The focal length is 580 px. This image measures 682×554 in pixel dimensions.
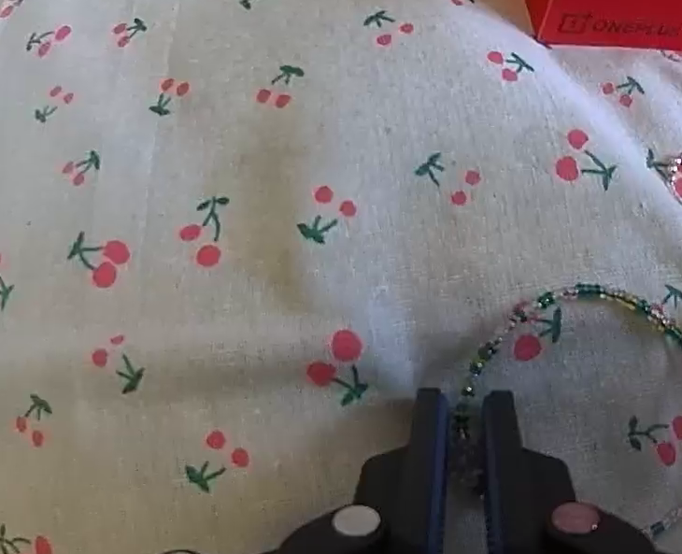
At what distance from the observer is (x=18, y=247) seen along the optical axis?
0.458ft

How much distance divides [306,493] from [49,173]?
109 mm

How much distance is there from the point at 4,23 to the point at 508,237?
19.4 cm

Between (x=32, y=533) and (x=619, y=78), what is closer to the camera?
(x=32, y=533)

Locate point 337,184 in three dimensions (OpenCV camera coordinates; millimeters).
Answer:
(-1, -21, 134)

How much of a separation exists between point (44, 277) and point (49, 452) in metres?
0.04

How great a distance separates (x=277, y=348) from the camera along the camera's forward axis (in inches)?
4.80

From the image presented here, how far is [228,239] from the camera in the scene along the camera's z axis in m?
0.13

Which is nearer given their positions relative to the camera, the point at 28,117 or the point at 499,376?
the point at 499,376

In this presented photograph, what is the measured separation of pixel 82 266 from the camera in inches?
5.29

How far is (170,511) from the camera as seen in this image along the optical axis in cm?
11.3

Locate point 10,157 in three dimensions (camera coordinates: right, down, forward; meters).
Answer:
(-0.102, -0.034, 0.151)

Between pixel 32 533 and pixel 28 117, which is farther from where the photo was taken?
pixel 28 117

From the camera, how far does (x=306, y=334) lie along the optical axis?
12.3 centimetres

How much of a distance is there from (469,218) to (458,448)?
2.03 inches

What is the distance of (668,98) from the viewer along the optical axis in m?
0.14

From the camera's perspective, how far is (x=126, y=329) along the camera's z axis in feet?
0.42

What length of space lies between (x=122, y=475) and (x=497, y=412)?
8.2cm

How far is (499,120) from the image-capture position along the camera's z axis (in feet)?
0.44

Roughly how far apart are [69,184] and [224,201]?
0.158ft

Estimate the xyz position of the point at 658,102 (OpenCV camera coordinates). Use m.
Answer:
(0.090, -0.051, 0.142)

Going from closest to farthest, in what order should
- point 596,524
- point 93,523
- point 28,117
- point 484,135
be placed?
point 596,524, point 93,523, point 484,135, point 28,117

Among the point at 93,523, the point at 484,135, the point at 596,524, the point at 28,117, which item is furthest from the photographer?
the point at 28,117
